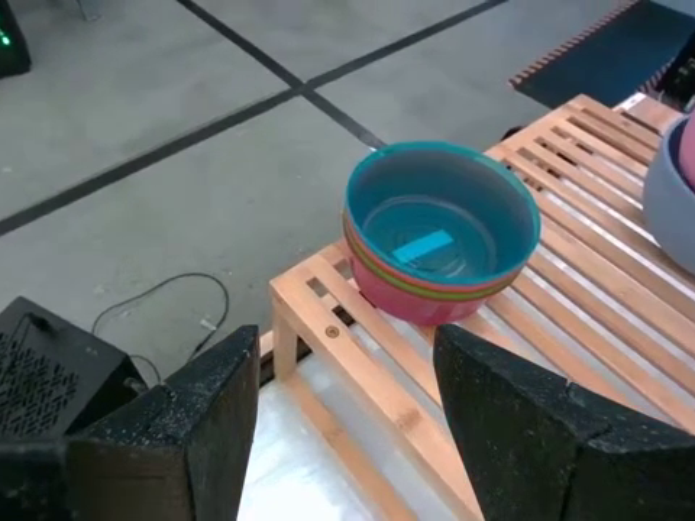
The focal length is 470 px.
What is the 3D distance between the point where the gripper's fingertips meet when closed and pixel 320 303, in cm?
21.7

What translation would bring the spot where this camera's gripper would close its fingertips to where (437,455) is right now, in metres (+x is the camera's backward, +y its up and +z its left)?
(-0.163, -0.092, -0.051)

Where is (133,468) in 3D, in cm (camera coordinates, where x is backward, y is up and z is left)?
(-4.3, -2.0, 2.1)

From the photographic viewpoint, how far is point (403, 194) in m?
0.345

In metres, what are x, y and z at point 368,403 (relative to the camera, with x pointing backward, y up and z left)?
(-0.293, -0.089, -0.012)

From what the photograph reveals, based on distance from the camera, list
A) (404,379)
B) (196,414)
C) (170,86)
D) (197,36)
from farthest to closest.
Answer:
(197,36) > (170,86) > (404,379) > (196,414)

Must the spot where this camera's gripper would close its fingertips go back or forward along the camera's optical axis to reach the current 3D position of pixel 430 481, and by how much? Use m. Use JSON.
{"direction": "forward", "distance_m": 0.168}

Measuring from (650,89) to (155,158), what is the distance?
8.043 ft

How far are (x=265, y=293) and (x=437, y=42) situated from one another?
185.5cm

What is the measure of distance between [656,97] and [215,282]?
2.376 meters

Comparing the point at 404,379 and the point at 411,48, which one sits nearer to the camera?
the point at 404,379

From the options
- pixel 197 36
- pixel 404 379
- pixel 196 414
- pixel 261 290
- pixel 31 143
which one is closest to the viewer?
pixel 196 414

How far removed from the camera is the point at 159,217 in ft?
5.385

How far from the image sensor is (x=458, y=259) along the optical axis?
1.081 ft

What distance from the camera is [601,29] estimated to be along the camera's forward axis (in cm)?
287.0

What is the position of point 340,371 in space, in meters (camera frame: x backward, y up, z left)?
(-0.305, -0.072, 0.005)

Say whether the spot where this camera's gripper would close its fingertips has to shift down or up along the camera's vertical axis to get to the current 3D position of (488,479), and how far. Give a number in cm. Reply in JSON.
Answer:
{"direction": "down", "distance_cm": 1.8}

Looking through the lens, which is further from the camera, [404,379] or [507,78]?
[507,78]

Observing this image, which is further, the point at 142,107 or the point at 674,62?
the point at 674,62

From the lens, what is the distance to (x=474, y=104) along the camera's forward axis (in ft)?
7.430

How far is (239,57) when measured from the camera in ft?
7.647

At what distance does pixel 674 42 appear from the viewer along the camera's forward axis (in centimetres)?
284.1

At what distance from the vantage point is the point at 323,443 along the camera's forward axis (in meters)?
0.437

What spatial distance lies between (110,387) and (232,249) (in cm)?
88.8

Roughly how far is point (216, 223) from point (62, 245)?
531 millimetres

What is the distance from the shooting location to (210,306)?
1.440 m

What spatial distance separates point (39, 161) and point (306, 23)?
5.206 feet
